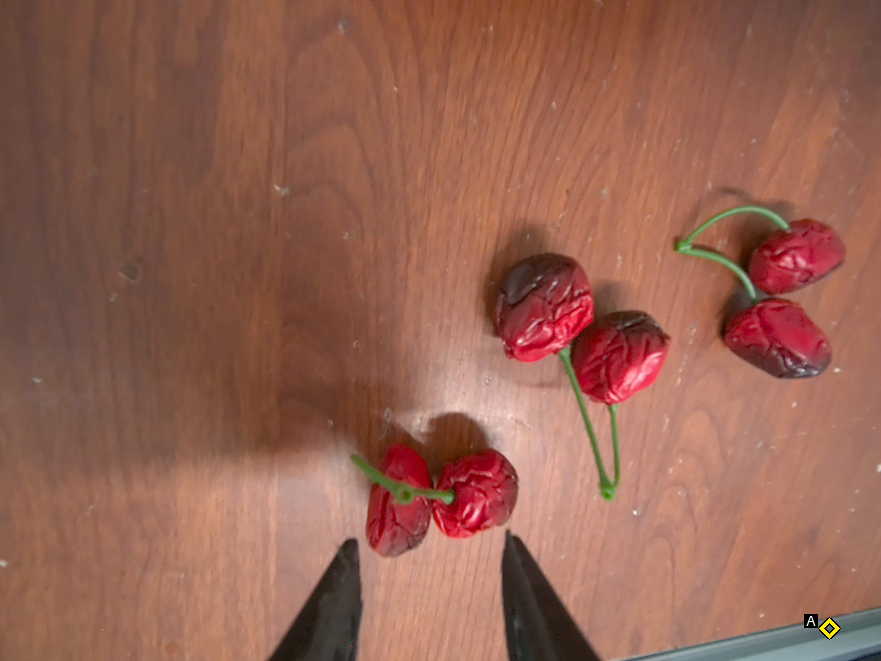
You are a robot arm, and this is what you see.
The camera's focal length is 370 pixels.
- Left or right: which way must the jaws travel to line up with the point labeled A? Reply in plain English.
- I'm going with right.
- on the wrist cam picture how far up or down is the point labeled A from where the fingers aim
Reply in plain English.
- A correction of 19.1 centimetres down.
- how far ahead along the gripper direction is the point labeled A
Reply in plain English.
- The point labeled A is 8.1 centimetres ahead.
